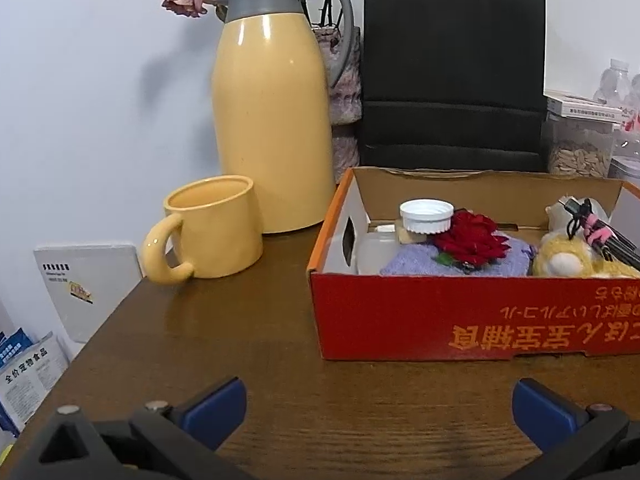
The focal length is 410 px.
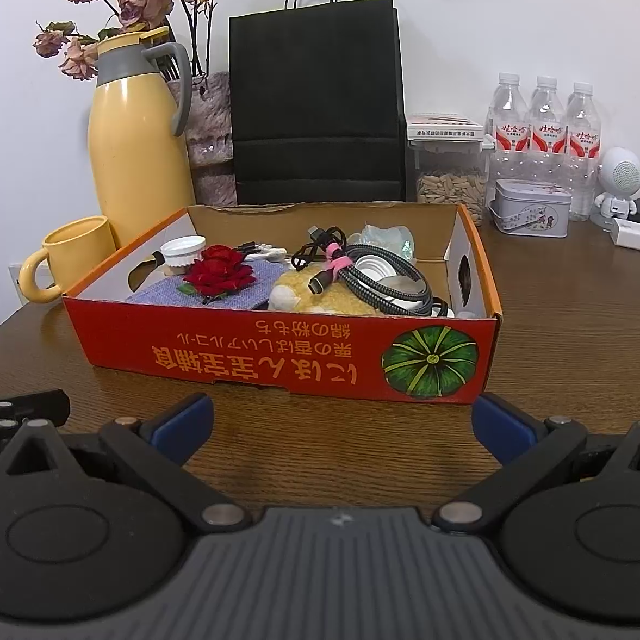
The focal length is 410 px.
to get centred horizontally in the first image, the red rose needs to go left.
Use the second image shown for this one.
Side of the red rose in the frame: left.
